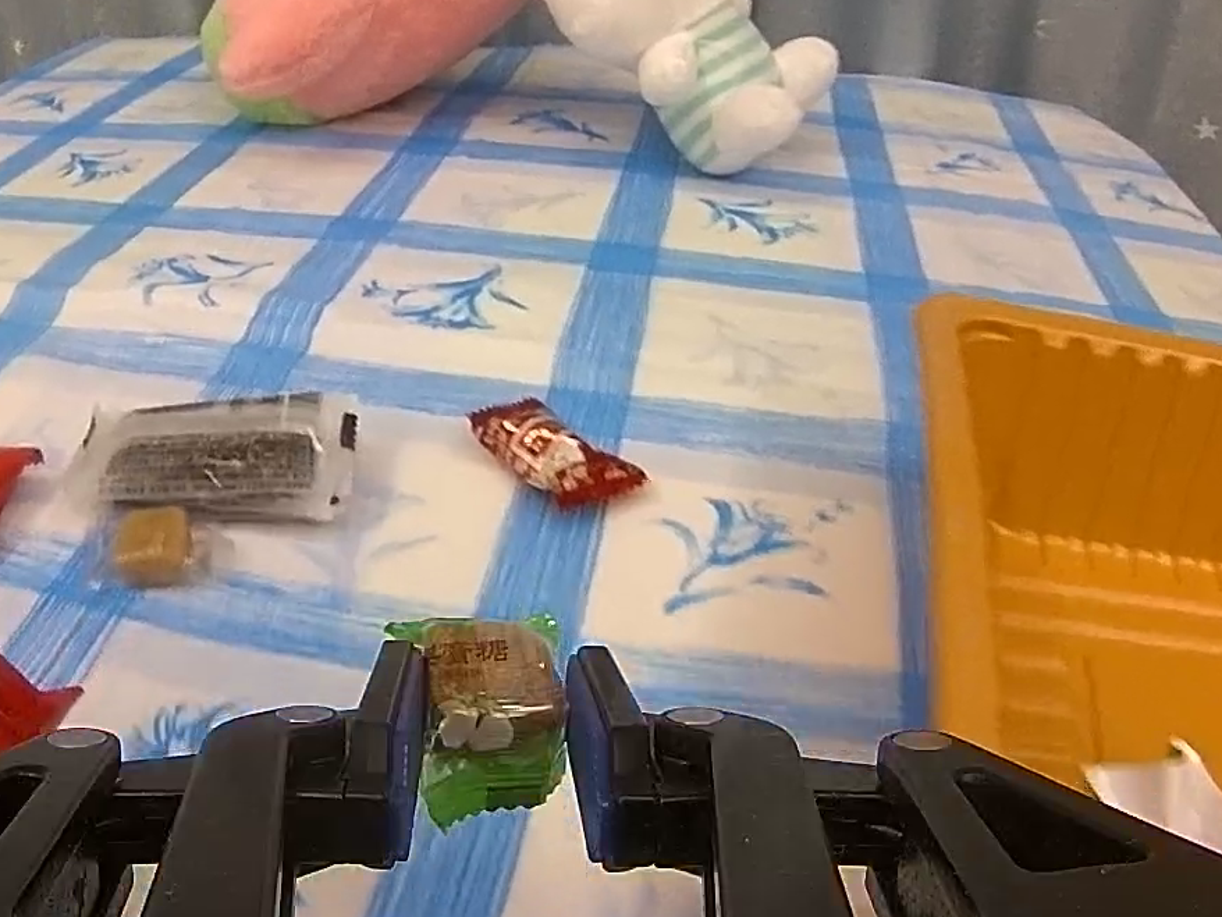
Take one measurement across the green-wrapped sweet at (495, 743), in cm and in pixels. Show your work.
Actual size: about 2.7 cm
Opposite edges: (469, 619), (510, 810)
Size in the image = sqrt((510 - 469)^2 + (810 - 619)^2) = 195 px
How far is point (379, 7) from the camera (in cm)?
49.8
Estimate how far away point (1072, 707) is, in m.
0.232
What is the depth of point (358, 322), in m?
0.382
